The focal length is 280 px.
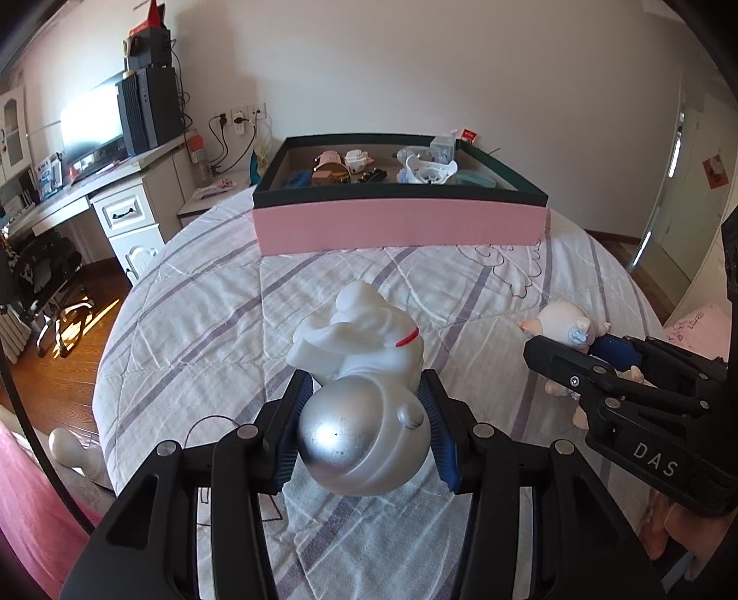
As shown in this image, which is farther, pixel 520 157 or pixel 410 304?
pixel 520 157

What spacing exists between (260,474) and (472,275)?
20.7 cm

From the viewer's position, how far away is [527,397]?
0.454 feet

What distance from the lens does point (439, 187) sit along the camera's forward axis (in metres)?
0.214

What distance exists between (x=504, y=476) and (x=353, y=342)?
5.7 centimetres

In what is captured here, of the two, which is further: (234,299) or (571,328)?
(234,299)

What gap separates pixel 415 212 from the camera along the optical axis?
22.6 centimetres

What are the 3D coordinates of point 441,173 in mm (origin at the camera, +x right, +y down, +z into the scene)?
(83, -138, 271)

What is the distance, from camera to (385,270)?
0.220m

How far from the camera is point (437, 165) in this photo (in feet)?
0.897

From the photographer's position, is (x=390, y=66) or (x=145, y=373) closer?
(x=145, y=373)

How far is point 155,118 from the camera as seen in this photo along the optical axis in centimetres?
71.1

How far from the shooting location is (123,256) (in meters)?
0.862

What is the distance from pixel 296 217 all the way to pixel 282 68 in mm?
1255

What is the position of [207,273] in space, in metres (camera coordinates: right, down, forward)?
(-0.131, -0.026, 0.214)

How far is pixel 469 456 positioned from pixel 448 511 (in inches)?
2.28

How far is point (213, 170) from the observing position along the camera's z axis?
1.176 m

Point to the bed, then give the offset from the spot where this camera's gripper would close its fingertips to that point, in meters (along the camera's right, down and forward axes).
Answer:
(185, 299), offset (-0.137, -0.038, 0.059)
